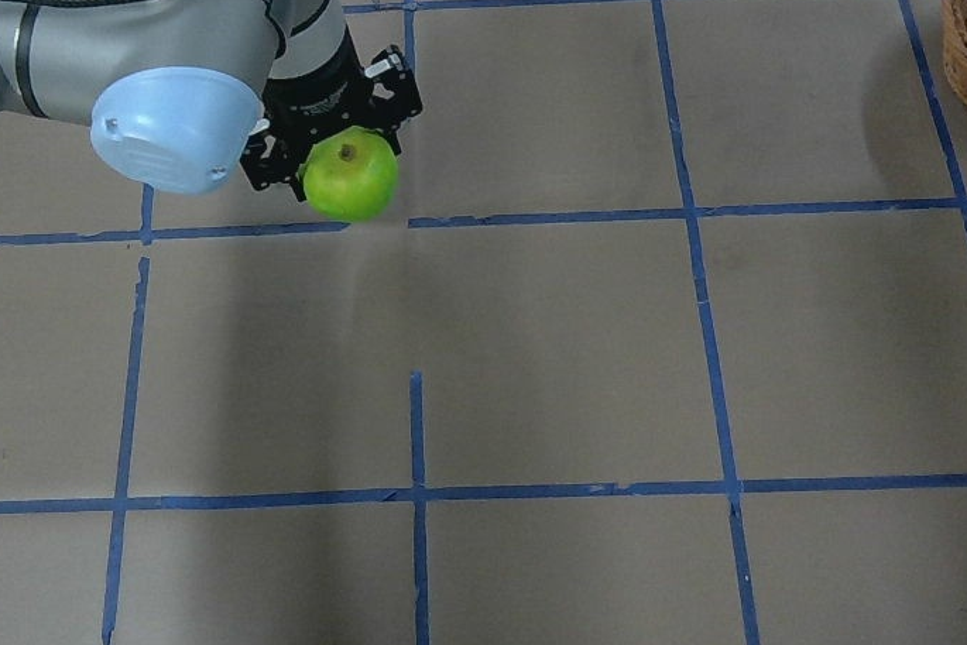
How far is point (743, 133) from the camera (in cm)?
90.3
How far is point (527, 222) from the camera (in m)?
0.877
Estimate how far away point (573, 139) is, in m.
0.909
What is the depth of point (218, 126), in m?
0.485
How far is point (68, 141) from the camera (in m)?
0.942
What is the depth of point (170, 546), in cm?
77.7
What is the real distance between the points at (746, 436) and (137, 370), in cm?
50.6
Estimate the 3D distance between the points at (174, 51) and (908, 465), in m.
0.648
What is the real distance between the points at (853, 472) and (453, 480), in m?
0.313
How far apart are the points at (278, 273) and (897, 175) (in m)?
0.554
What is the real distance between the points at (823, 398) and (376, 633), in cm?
40.2
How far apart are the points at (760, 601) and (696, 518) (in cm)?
7.3
